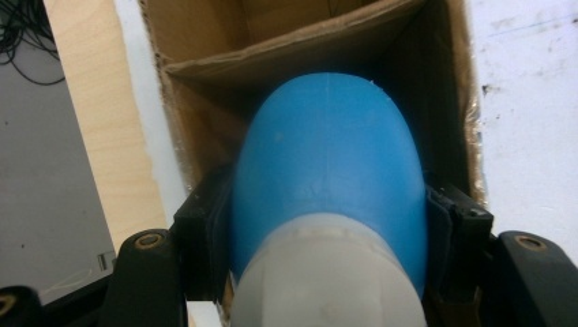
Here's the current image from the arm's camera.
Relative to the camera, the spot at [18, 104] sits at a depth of 1069 mm.
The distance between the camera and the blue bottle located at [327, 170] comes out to 77 mm.
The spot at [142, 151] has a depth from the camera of 309 mm.
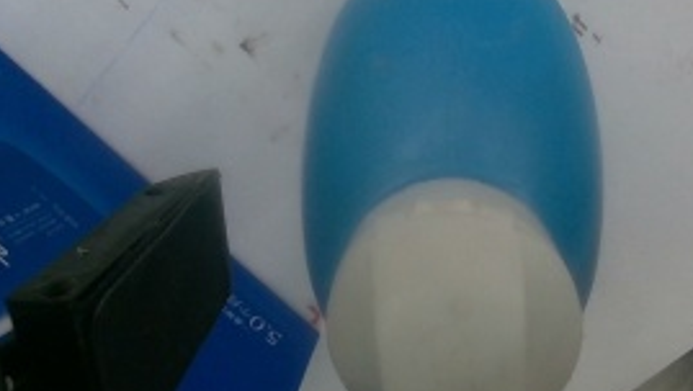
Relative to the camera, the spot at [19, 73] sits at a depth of 268 mm.
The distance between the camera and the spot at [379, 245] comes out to 71 mm.
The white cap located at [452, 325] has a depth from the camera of 63 mm.
